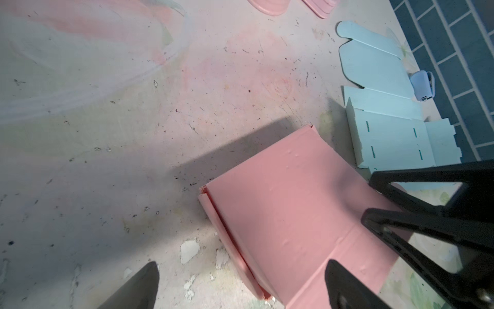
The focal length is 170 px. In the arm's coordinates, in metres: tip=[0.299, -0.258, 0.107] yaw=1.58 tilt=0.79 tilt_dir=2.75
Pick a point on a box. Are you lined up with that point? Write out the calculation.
Box: at (281, 214)
Going straight down, the gripper lands at: (204, 243)
Error right in the image ≈ 0.053 m
Error up in the image ≈ 0.027 m
Image right, in the arm's axes = (cos(yaw), sin(yaw)) = (cos(1.58), sin(1.58)) = (-0.009, 1.000)
Image up, in the arm's axes = (-sin(yaw), cos(yaw)) = (-1.000, -0.009)
Move = error right · image right + error up · image up = 0.053 · (-0.009, 1.000) + 0.027 · (-1.000, -0.009) = (-0.027, 0.053) m
Target = tip + move = (0.299, -0.258) + (-0.027, 0.053) = (0.272, -0.205) m
Distance to move = √((-0.027)² + 0.053²) = 0.059 m
Lined up (within 0.02 m)? 0.059 ≥ 0.02, so no
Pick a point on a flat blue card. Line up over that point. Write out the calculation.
Flat blue card: at (379, 80)
Going straight down, the gripper lands at: (204, 243)
Error right in the image ≈ 0.342 m
Error up in the image ≈ 0.275 m
Image right, in the arm's axes = (cos(yaw), sin(yaw)) = (cos(1.58), sin(1.58)) = (-0.009, 1.000)
Image up, in the arm's axes = (-sin(yaw), cos(yaw)) = (-1.000, -0.009)
Move = error right · image right + error up · image up = 0.342 · (-0.009, 1.000) + 0.275 · (-1.000, -0.009) = (-0.278, 0.340) m
Target = tip + move = (0.299, -0.258) + (-0.278, 0.340) = (0.021, 0.082) m
Distance to move = √((-0.278)² + 0.340²) = 0.439 m
Already lined up (within 0.02 m)? 0.439 ≥ 0.02, so no
